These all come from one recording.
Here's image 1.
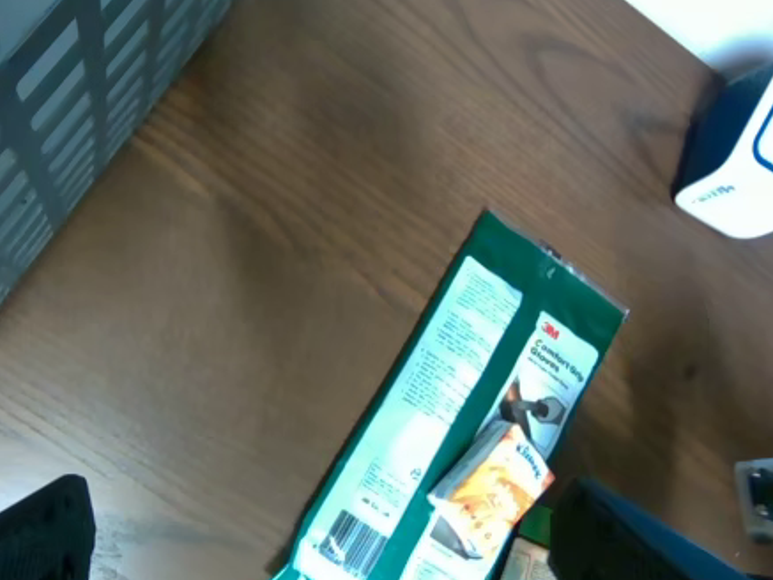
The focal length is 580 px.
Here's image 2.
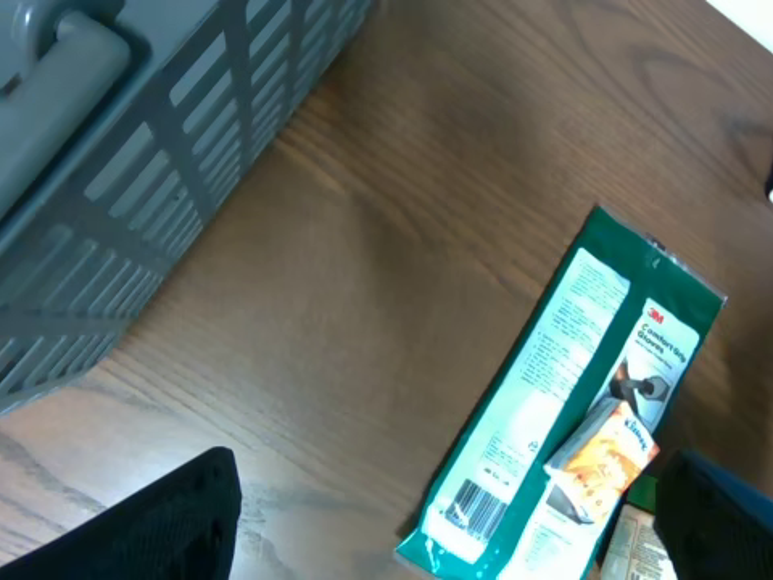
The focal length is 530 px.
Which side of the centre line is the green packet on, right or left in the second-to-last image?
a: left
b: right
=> b: right
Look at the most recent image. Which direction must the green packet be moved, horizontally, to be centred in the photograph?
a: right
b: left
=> b: left
